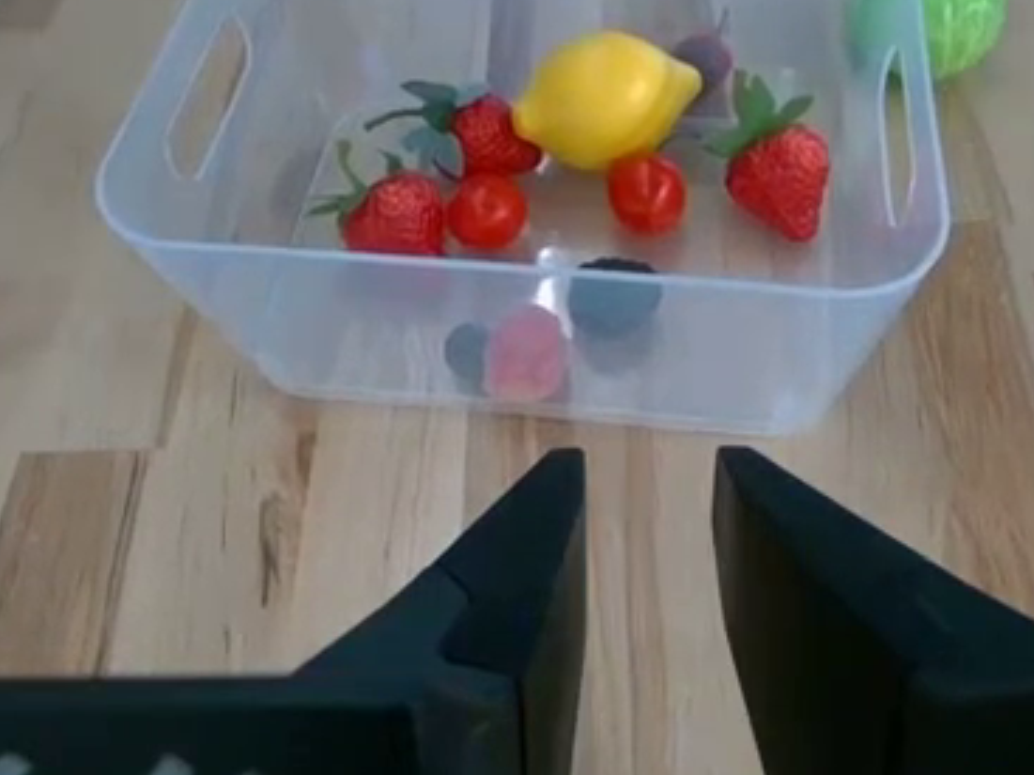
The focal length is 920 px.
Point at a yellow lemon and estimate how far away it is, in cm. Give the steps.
Pixel: (609, 91)
Edges: (567, 165), (640, 41)
Size in pixels = sqrt((640 - 567)^2 + (165 - 41)^2) = 144 px
Actual size ≈ 4.4 cm
Distance from the camera = focal length * actual size / size in pixels = 920 * 4.4 / 144 = 28.1 cm
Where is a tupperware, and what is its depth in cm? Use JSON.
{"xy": [347, 18], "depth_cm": 33.2}
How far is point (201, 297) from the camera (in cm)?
22.5
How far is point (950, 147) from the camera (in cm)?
32.1
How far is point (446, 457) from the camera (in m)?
0.262
